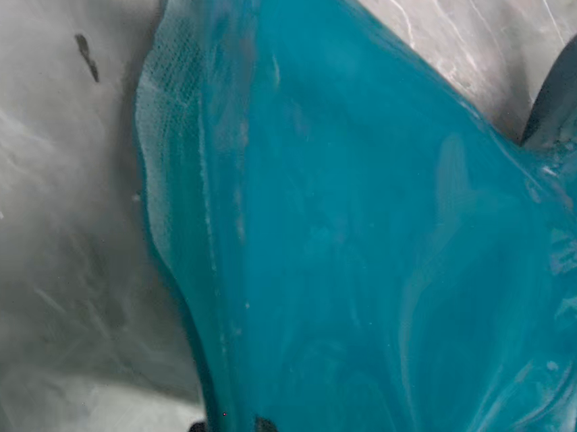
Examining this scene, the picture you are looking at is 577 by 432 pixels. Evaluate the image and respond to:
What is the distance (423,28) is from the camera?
259 millimetres

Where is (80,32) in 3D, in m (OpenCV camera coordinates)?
(-0.066, -0.055, 0.134)

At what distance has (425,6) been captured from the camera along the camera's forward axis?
26.5cm

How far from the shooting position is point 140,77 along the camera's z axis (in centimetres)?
14.4

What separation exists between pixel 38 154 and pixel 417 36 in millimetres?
209

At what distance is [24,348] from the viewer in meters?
0.117

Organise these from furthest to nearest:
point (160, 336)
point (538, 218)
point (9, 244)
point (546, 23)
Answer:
point (546, 23), point (538, 218), point (160, 336), point (9, 244)

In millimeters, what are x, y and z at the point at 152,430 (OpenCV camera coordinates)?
(-42, 60, 137)

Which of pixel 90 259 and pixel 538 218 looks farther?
pixel 538 218

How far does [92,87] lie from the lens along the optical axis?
0.442 ft

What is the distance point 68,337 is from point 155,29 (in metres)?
0.098

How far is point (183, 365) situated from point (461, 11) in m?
0.262

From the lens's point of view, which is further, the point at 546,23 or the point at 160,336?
the point at 546,23

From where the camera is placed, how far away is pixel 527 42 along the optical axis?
1.127ft

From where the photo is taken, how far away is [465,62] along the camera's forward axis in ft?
0.930

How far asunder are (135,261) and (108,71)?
58mm

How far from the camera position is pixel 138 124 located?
5.57 inches
